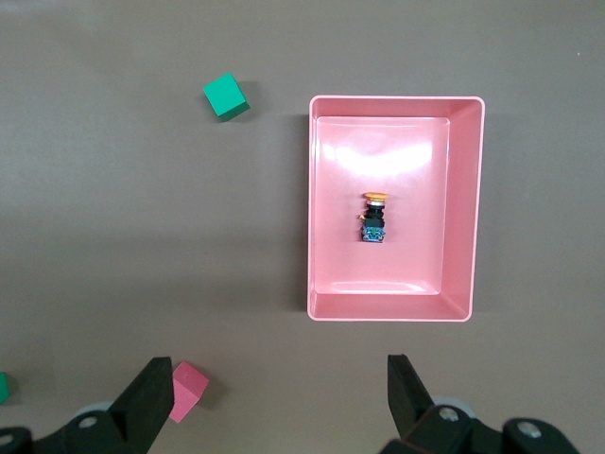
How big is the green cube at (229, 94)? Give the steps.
True size ~ 5.0 cm
Edges: (211, 105), (240, 89)
Size in pixels = sqrt((240 - 211)**2 + (105 - 89)**2) = 33 px
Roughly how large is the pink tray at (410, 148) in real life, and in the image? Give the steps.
True size ~ 32.1 cm
Edges: (394, 320), (397, 97)
Size in pixels = sqrt((397 - 394)**2 + (320 - 97)**2) = 223 px
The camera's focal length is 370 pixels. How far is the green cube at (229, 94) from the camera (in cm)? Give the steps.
Depth = focal length * true size / size in pixels = 370 * 5.0 / 33 = 56.1 cm
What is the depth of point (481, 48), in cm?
57.4
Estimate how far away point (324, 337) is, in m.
0.641
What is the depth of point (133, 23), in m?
0.583
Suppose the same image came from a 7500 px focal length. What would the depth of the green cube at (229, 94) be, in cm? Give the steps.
Depth = focal length * true size / size in pixels = 7500 * 5.0 / 33 = 1136.4 cm
